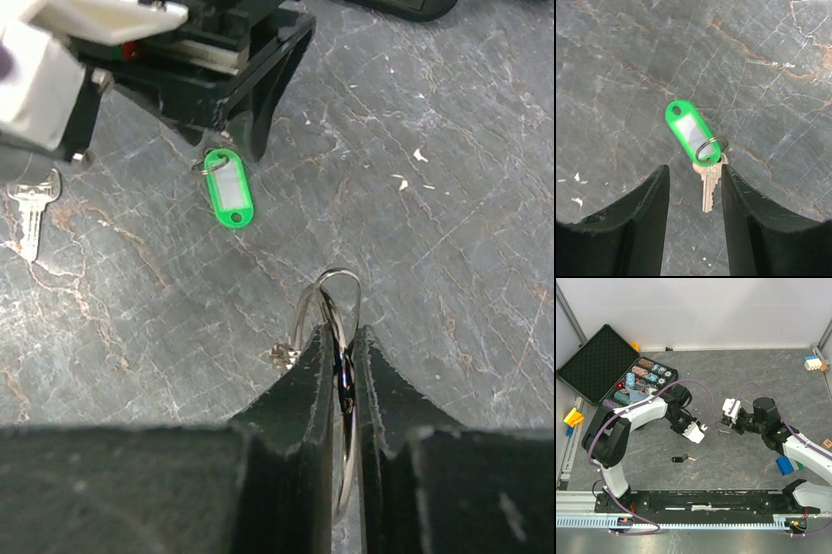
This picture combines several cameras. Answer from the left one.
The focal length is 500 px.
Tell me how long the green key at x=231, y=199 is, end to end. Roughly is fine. 0.05 metres
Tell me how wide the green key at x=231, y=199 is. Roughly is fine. 0.02 metres
